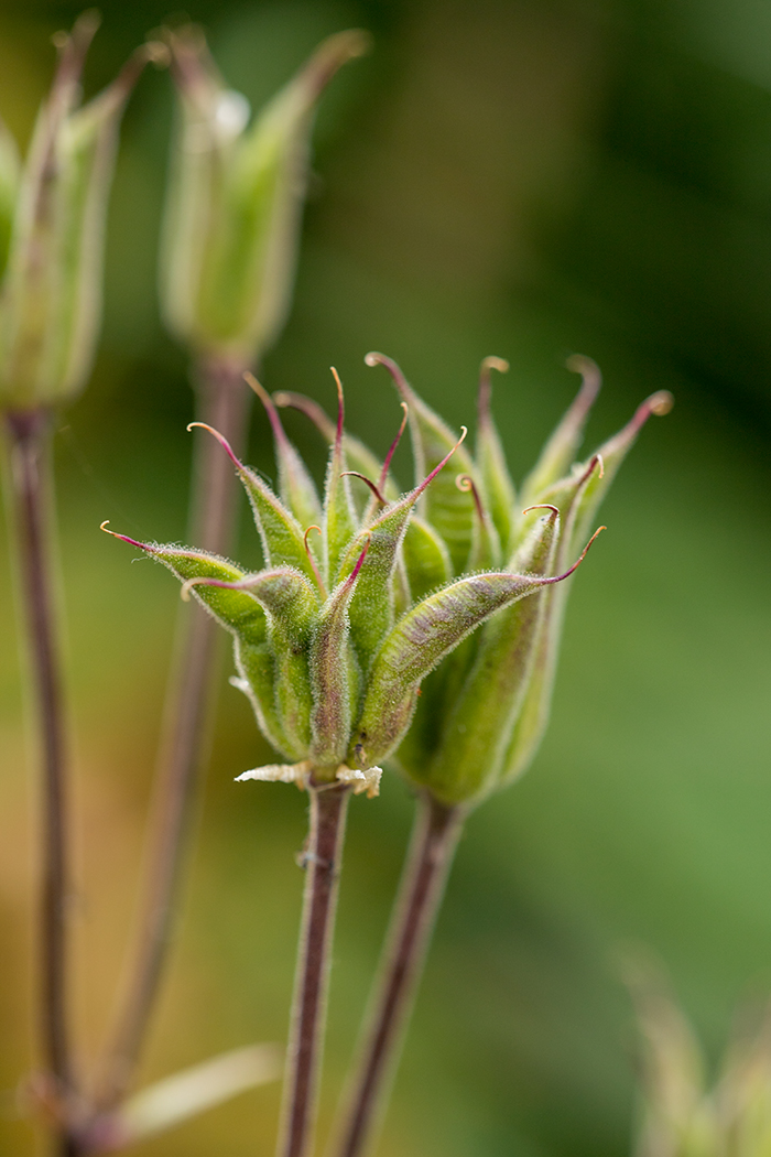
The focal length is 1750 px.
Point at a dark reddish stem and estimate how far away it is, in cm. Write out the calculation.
Pixel: (180, 722)
Opposite edges: (104, 1110), (231, 364)
Apparent size = sqrt((231 - 104)^2 + (1110 - 364)^2) = 757 px
Physical size: about 6.2 cm
Distance = focal length * physical size / apparent size = 1750 * 6.2 / 757 = 14.3 cm
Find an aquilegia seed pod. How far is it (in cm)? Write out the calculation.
Pixel: (339, 611)
Opposite edges: (335, 375), (346, 781)
Apparent size = sqrt((346 - 335)^2 + (781 - 375)^2) = 406 px
Physical size: about 2.2 cm
Distance = focal length * physical size / apparent size = 1750 * 2.2 / 406 = 9.5 cm
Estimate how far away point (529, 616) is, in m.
0.10
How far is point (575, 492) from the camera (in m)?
0.10
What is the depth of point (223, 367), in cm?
15.4
